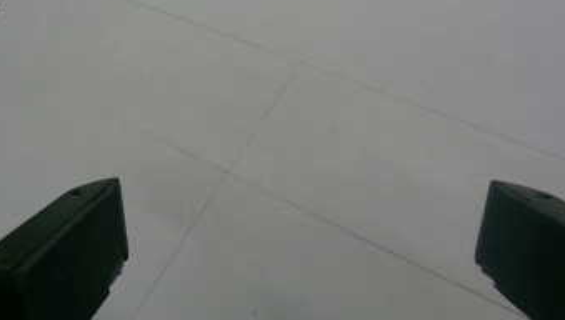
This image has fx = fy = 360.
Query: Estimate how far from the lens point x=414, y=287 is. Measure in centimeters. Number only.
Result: 17.8
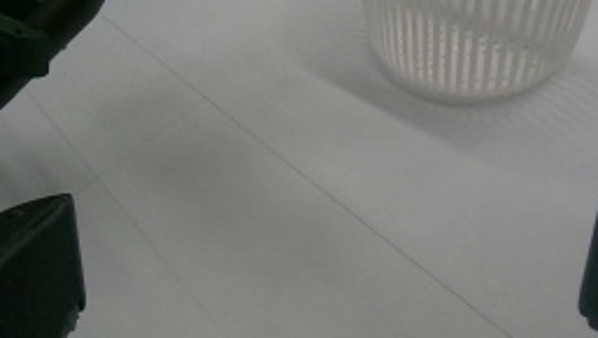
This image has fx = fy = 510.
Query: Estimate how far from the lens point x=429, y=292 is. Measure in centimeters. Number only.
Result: 23.9
